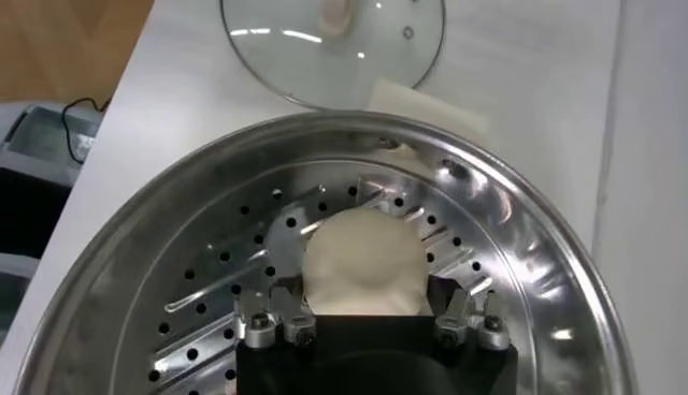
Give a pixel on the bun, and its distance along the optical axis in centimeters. (x=363, y=261), 23.1 centimetres
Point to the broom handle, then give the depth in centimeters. Not in this picture.
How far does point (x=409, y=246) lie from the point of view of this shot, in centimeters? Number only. 23.5
